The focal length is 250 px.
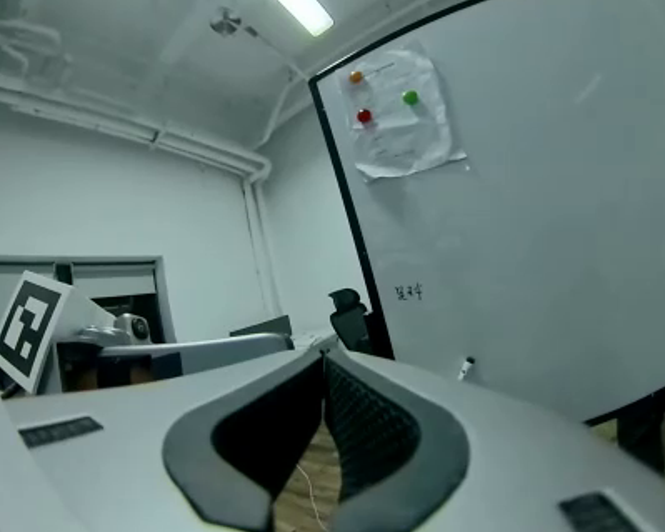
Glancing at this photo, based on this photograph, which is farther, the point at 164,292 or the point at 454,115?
the point at 164,292

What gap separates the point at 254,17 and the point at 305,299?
2.94 meters

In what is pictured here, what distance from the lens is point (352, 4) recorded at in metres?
1.64

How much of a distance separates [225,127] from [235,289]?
2.07m

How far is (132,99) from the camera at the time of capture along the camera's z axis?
73.32 inches

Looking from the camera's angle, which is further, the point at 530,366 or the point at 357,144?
the point at 357,144

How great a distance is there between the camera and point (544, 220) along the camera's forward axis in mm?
345

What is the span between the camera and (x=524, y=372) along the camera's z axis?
0.37m

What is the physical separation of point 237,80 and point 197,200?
4.671 ft

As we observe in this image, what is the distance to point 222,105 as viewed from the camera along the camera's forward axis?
2511 mm

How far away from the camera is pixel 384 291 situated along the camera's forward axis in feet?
1.58

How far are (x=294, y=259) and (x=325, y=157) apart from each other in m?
1.25

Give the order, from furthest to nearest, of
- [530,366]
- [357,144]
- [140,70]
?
[140,70], [357,144], [530,366]

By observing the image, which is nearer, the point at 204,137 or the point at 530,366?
the point at 530,366

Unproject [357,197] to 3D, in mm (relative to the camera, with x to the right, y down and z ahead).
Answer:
(51, -137, 492)

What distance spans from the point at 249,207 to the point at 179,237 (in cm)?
102.0

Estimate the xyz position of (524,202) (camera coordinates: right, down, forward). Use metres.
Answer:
(0.326, -0.097, 0.357)

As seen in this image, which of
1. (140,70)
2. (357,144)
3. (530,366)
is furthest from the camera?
(140,70)

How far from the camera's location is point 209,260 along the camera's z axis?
2372 millimetres

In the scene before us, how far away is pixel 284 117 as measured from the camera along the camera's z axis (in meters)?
2.75

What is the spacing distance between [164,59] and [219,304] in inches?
96.97

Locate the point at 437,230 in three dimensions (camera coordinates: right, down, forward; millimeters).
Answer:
(189, -59, 429)

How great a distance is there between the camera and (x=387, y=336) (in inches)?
19.01
